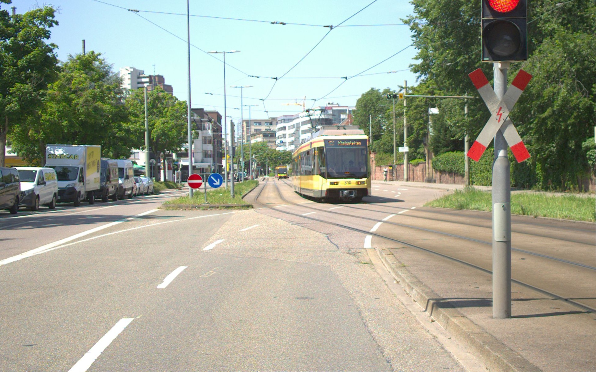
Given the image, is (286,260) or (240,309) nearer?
(240,309)

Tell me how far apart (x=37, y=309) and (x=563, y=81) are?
4051cm

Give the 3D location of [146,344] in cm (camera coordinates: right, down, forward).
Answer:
(-130, 140, 921)

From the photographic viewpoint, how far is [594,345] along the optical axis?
820 centimetres

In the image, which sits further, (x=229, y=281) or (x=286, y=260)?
(x=286, y=260)

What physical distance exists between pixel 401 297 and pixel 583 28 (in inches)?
1568

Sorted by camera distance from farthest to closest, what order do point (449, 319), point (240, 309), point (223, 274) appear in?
point (223, 274)
point (240, 309)
point (449, 319)

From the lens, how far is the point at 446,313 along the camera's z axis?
33.6 feet

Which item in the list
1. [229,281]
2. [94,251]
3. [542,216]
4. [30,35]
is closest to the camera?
[229,281]

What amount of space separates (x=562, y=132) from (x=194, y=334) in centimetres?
4370

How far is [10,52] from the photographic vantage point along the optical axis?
54702mm

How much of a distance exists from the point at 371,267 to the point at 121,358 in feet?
25.7

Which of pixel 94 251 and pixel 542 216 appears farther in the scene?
pixel 542 216

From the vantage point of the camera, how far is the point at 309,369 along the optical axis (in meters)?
7.92

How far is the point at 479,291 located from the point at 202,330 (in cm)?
336

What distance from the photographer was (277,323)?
10208mm

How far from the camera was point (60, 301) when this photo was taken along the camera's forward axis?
12.3 metres

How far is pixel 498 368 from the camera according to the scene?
771 centimetres

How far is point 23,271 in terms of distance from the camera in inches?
633

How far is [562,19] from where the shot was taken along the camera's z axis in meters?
48.9

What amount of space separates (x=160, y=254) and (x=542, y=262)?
673cm

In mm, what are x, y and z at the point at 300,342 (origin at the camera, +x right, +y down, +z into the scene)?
(43, 1366, 9121)

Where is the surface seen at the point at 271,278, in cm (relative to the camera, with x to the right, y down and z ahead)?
(-33, 130, 1444)
